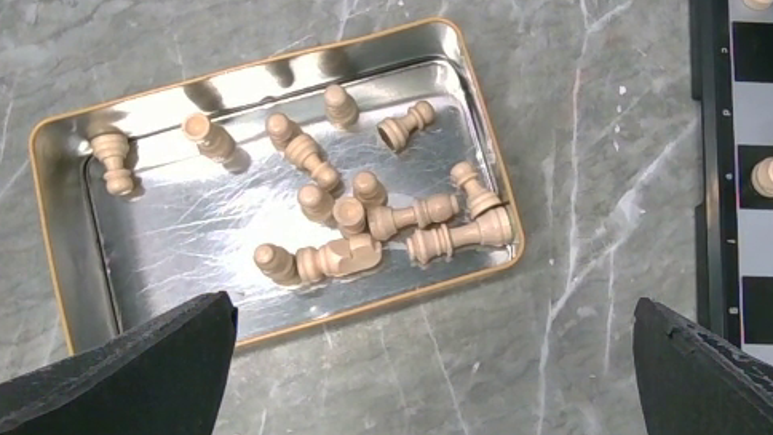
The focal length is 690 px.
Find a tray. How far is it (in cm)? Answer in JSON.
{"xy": [154, 248], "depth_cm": 32.9}
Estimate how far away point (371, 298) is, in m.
0.33
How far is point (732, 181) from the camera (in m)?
0.33
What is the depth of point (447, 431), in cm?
32.2
